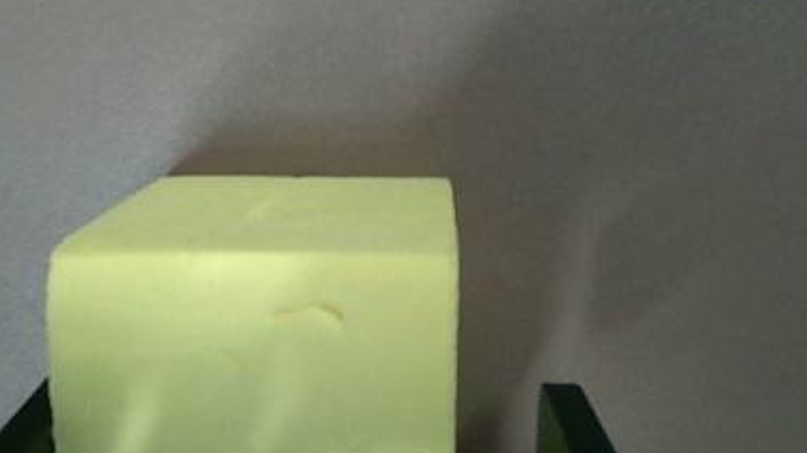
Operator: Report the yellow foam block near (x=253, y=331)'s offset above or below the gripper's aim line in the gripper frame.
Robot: Up: 3.4 centimetres
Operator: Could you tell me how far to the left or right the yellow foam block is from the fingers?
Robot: Left: 0.6 centimetres
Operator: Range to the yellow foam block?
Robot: 12.2 centimetres
